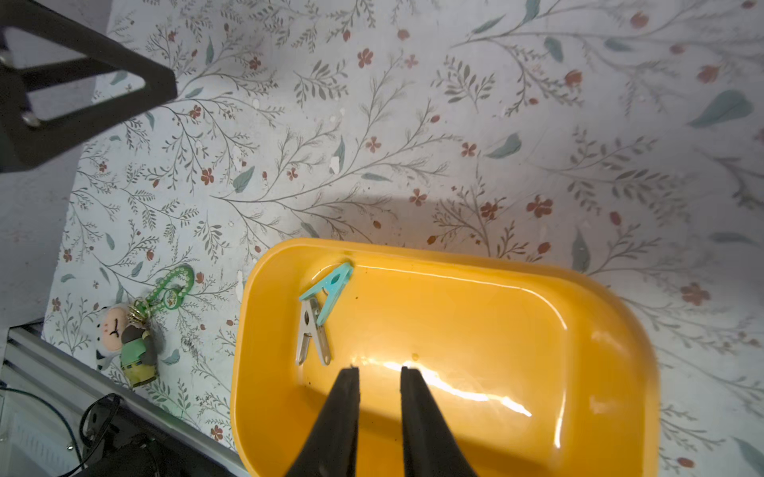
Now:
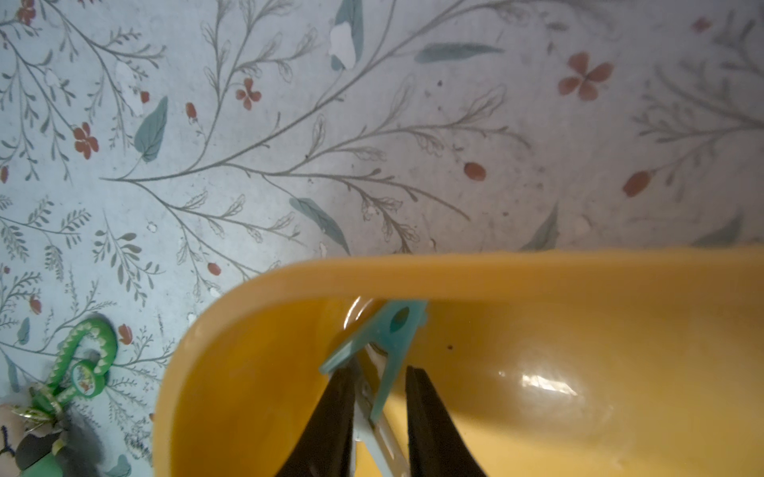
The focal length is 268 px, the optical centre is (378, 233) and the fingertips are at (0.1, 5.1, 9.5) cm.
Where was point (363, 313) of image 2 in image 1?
[321, 273]
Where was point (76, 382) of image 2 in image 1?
[166, 299]
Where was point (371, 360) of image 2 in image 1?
[321, 297]
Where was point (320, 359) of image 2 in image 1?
[299, 294]
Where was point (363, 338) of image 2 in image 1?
[319, 285]
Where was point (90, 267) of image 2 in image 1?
[190, 239]
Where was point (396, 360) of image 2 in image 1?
[330, 298]
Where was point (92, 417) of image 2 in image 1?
[164, 325]
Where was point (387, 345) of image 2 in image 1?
[328, 290]
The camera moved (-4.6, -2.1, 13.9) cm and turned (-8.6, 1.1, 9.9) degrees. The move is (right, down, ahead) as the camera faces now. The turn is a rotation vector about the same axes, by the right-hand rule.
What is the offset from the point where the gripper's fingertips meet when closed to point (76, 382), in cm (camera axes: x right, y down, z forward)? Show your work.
Same point in image 1: (166, 299)
Lens distortion: small
With the camera's turn undone = (166, 299) rotated by (8.6, -1.1, -9.9) degrees = (176, 293)
Disparity in x = 176 - 76 = 100 px
Pixels from centre = 176 - 378 = -202 px
Depth = (focal length * move right - pixels from centre * move ahead) / disparity = (268 * (-4.6) - (-202) * 13.9) / 100 = (-1232.8 - (-2807.8)) / 100 = 1575 / 100 = 15.8 cm
Right of the camera: about -17.9 cm
Down from the camera: about 8.2 cm
From the fingertips = (right, down, depth) - fingertips = (-17.9, 8.2, 15.8) - (0.1, 5.1, 9.5) = (-18.0, 3.1, 6.3) cm
Between the fingers? no
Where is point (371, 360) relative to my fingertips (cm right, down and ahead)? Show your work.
Same point in image 1: (321, 297)
Lens distortion: small
With the camera's turn undone = (321, 297) rotated by (8.6, -1.1, -9.9) degrees = (325, 265)
Disparity in y = 265 - 360 = -95 px
Pixels from centre = 265 - 233 = 32 px
Depth = (focal length * move down - pixels from centre * move ahead) / disparity = (268 * (-2.1) - 32 * 13.9) / (-95) = (-562.8 - 444.8) / (-95) = -1007.6 / (-95) = 10.6 cm
Right of the camera: about -0.3 cm
Down from the camera: about 4.7 cm
From the fingertips = (right, down, depth) - fingertips = (-0.3, 4.7, 10.6) - (0.1, 5.1, 9.5) = (-0.4, -0.4, 1.1) cm
Between the fingers? maybe
